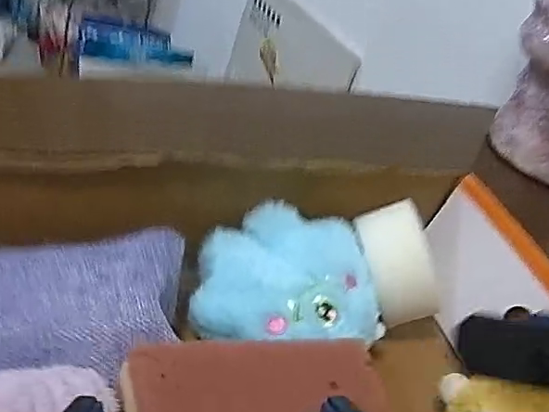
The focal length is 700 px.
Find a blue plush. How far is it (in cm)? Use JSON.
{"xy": [281, 277], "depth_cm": 30.5}
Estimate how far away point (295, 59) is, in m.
1.308
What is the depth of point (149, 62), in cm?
168.8
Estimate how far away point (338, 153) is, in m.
0.502
